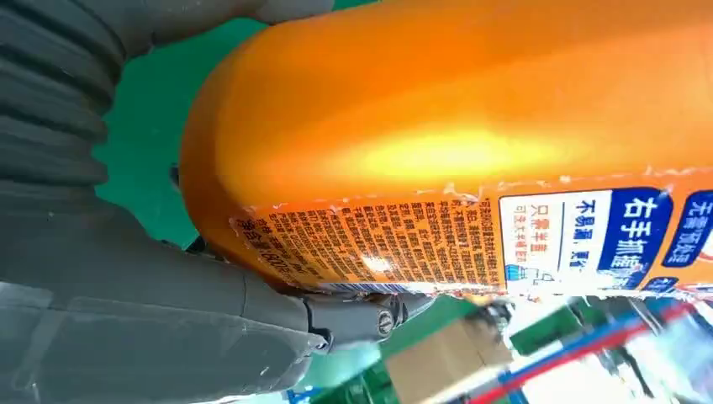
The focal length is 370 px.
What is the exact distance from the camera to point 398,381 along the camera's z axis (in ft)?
2.394

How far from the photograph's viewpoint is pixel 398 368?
740 millimetres

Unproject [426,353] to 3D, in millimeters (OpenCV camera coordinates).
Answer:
(139, 296, 726)

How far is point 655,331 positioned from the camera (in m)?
1.706

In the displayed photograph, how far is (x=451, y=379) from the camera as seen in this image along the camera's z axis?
68.7cm

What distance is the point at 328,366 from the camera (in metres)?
0.646

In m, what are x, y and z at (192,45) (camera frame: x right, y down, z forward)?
(-0.083, -0.080, 0.181)

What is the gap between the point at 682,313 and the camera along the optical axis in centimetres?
170.9

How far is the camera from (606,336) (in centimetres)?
173.6

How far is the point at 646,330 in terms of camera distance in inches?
67.19

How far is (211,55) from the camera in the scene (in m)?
0.189
